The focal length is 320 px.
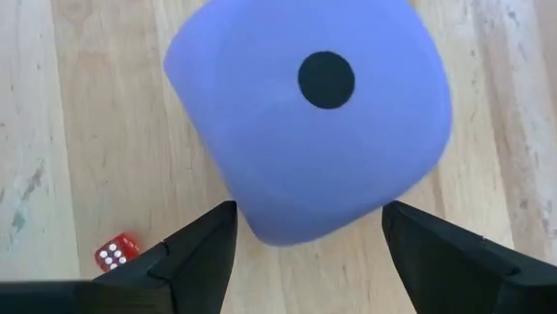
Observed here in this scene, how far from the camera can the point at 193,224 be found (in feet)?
0.28

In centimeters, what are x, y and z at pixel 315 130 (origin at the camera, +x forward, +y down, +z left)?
(8.4, -0.7, -1.0)

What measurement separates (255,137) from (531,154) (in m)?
0.19

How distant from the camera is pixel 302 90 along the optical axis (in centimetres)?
8.4

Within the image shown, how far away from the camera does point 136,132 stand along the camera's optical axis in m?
0.15

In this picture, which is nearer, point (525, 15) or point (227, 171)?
point (227, 171)

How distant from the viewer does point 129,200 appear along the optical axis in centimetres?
15.0

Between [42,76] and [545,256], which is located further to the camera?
[545,256]

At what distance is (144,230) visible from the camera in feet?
0.49

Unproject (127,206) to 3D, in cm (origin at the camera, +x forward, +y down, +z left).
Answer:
(14.9, 2.4, 7.2)

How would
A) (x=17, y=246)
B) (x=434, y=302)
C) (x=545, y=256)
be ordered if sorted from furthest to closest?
(x=545, y=256)
(x=17, y=246)
(x=434, y=302)

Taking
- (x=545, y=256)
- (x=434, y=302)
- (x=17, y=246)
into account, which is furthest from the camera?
(x=545, y=256)

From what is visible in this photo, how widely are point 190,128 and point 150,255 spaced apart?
0.321 ft

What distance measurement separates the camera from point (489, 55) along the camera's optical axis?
0.19m

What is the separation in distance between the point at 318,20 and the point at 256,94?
2.7 centimetres

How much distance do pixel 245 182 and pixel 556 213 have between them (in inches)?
8.22

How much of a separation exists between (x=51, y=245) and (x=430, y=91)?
0.548ft

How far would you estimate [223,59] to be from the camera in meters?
0.08

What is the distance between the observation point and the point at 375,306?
0.543ft

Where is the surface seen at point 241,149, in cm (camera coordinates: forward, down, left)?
(8.2, -0.2, 1.0)

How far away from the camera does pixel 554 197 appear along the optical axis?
189 millimetres

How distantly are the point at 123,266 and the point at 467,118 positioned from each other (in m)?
0.19

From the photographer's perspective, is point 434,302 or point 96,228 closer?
point 434,302
